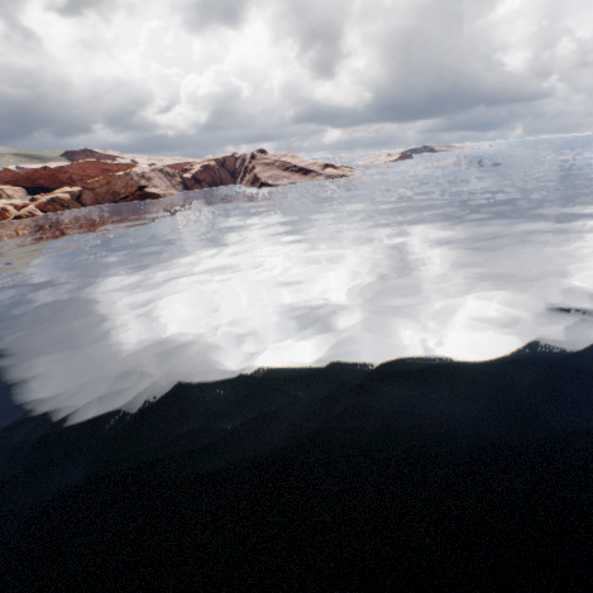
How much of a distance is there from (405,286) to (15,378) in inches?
811

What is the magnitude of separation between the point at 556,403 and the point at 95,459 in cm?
1462

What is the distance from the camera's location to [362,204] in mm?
59379

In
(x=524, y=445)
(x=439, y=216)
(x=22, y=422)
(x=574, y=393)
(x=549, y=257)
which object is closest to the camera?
(x=524, y=445)

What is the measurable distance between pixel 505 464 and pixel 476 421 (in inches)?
70.3

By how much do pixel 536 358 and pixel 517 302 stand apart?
5.78m

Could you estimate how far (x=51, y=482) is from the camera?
12342mm

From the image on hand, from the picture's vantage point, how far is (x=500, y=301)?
70.0 feet

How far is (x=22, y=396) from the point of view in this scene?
16975 mm

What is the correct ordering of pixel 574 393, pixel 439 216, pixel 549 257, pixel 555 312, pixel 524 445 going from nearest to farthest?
pixel 524 445 < pixel 574 393 < pixel 555 312 < pixel 549 257 < pixel 439 216

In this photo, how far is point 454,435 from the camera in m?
12.5

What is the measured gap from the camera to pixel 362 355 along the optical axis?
57.1 ft

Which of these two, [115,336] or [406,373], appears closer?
[406,373]

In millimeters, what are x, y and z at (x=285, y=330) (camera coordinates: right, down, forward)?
(-572, 1625, 20396)

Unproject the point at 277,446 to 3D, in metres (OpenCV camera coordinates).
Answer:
(-0.58, 4.49, 12.81)

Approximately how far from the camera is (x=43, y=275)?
36.0m

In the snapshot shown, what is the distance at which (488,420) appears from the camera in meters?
13.0

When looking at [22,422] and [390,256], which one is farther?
[390,256]

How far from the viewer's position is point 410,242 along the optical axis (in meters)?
35.1

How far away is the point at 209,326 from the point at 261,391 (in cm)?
710

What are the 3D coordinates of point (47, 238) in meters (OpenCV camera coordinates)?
(-35.22, -8.34, 56.55)

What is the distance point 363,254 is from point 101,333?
19745mm

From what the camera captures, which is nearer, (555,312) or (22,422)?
(22,422)
